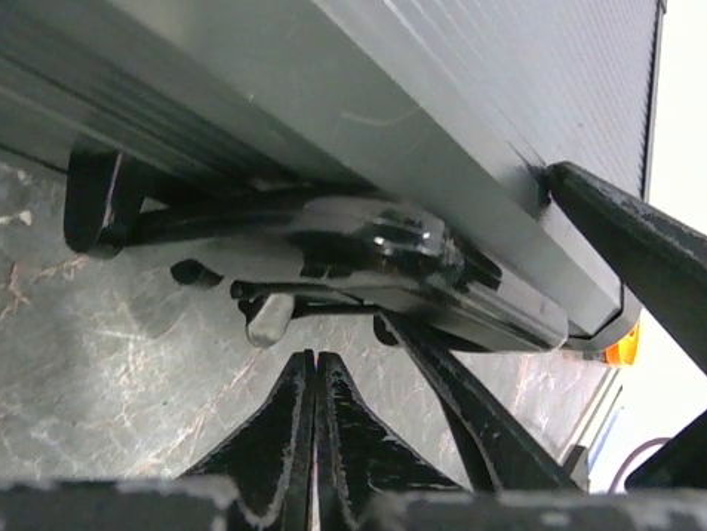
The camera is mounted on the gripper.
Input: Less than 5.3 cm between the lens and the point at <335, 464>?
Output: no
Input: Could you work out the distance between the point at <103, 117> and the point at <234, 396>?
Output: 13.3 cm
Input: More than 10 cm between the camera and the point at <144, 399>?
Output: yes
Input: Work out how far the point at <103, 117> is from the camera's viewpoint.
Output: 9.8 cm
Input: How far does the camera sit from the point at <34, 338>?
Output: 15.3 cm
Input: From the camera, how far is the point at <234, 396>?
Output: 21.3 cm
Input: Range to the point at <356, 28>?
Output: 9.1 cm
